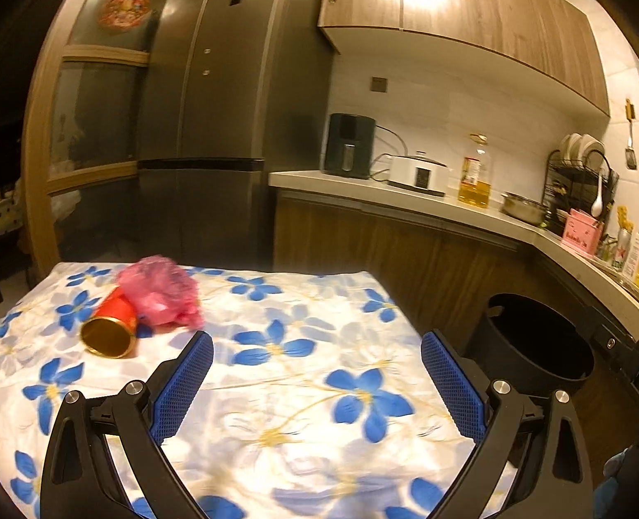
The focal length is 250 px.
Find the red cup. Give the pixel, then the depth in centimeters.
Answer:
(111, 327), 20.5 centimeters

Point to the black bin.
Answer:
[537, 349]

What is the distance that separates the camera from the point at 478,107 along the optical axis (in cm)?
97.8

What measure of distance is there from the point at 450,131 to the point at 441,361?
137.9 cm

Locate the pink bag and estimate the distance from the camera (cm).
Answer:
[160, 290], 27.1 cm

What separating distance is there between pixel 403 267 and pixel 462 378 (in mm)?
820

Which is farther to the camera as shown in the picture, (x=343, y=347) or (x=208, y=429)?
(x=343, y=347)

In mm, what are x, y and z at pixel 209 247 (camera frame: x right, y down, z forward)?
(-427, -49, 927)

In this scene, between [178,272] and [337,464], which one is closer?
[337,464]

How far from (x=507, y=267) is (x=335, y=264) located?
64.4cm

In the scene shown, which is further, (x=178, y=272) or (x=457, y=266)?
(x=457, y=266)

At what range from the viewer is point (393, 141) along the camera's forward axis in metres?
1.187

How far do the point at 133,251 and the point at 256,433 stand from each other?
4.589ft

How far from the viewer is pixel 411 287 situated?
869mm

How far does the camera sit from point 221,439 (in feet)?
0.551

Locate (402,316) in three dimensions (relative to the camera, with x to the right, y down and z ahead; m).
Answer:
(0.143, 0.098, 0.414)

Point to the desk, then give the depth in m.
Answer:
(278,407), 0.210 m

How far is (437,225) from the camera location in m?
0.772

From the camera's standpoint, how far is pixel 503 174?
3.452ft

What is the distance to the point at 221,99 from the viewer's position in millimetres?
705

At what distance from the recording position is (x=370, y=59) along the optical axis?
41.92 inches
